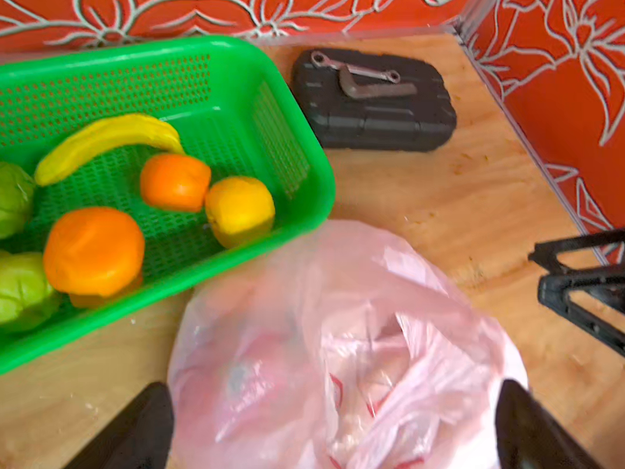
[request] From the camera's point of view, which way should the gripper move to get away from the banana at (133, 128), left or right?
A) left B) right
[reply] B
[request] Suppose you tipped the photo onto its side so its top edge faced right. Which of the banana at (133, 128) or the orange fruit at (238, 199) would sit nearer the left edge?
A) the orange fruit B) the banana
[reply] A
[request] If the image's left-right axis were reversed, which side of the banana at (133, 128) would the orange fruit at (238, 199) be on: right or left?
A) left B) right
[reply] A
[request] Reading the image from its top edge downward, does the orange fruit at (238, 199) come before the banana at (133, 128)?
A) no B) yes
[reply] A
